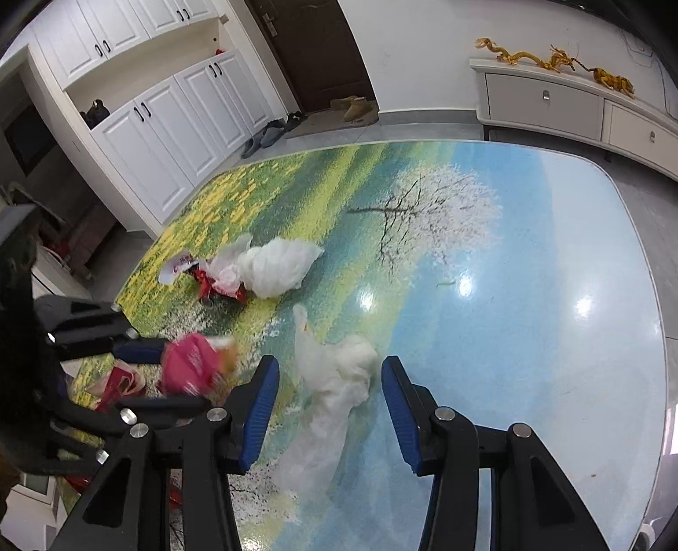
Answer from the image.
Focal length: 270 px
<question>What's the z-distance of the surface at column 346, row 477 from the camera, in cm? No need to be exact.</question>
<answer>~10 centimeters</answer>
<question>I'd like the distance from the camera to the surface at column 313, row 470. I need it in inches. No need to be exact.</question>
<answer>~4 inches</answer>
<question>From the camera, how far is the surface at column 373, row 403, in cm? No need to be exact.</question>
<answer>~12 centimeters</answer>
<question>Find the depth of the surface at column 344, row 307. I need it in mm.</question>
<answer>~166 millimeters</answer>
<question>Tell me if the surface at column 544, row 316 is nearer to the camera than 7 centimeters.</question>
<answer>no</answer>
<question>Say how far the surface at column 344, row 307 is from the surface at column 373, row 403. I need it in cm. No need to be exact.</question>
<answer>~6 centimeters</answer>
